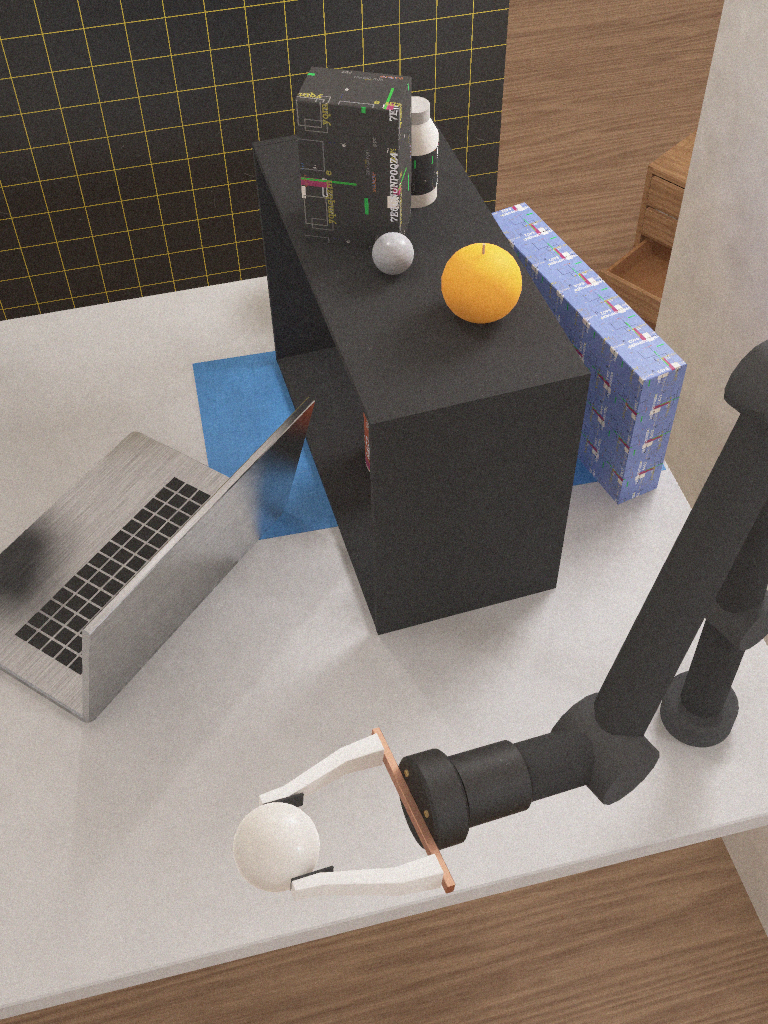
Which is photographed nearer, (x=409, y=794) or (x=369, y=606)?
(x=409, y=794)

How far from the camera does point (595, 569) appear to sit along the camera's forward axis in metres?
1.305

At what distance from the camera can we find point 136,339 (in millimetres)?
1562

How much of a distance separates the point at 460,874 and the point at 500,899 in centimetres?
100.2

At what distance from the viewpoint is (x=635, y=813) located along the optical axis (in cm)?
111.8

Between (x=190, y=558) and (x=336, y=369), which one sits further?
(x=336, y=369)

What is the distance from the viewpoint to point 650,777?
44.96 inches

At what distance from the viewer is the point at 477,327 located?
3.565 ft

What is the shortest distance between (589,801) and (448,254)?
1.791ft

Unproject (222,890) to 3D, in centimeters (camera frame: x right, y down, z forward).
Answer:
(-14.7, 34.5, 107.5)

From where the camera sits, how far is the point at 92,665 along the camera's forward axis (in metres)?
1.070

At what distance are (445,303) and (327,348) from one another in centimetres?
44.1

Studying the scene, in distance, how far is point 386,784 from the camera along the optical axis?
3.744 feet

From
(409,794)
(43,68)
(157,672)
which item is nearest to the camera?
(409,794)

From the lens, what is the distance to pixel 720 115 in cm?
158.0

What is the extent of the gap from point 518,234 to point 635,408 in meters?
0.271

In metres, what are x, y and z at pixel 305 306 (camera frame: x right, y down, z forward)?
(-0.098, -0.255, 1.467)
